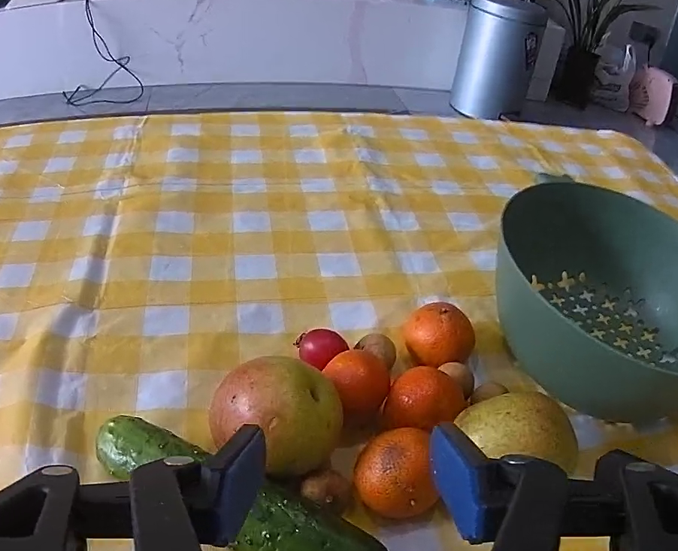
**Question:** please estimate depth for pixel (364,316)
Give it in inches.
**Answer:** 15.0 in

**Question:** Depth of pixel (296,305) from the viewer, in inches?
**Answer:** 15.0 in

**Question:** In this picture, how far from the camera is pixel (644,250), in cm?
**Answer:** 40.7 cm

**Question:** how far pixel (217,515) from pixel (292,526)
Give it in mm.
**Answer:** 145 mm

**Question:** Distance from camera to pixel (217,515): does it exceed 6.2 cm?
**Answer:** yes

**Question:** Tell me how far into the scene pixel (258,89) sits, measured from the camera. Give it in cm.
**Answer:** 169.3 cm

